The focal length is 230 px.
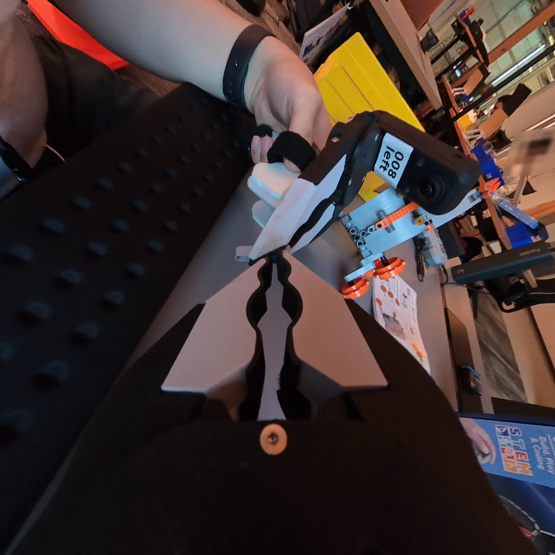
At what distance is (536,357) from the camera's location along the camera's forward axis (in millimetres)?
4578

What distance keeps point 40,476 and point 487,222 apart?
103.38 inches

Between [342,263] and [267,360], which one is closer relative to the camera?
[267,360]

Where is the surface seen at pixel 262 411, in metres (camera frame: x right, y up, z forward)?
(-0.012, -0.111, 0.193)

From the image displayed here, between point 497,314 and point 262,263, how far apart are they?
5.264 meters

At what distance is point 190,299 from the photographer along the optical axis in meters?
0.187

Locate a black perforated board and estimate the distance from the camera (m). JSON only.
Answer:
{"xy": [90, 240], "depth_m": 0.140}

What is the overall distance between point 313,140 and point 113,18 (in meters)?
0.216

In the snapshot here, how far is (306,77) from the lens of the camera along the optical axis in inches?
7.22

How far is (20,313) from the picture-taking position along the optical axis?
113 millimetres

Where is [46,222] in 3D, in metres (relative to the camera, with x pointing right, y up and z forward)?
(-0.130, 0.031, 0.131)

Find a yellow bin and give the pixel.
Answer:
(360, 84)

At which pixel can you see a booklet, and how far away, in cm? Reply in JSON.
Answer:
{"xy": [399, 318], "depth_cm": 36.9}

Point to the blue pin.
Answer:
(274, 258)

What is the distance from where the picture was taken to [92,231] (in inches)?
5.61

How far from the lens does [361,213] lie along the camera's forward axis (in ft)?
0.824

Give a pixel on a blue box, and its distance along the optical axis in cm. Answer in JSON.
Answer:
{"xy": [510, 456], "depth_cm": 27.6}

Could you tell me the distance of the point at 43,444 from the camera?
0.105 metres

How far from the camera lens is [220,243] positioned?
220mm

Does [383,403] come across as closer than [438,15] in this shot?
Yes

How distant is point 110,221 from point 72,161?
0.046 m

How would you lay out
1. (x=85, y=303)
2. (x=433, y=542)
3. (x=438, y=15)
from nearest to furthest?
(x=433, y=542)
(x=85, y=303)
(x=438, y=15)
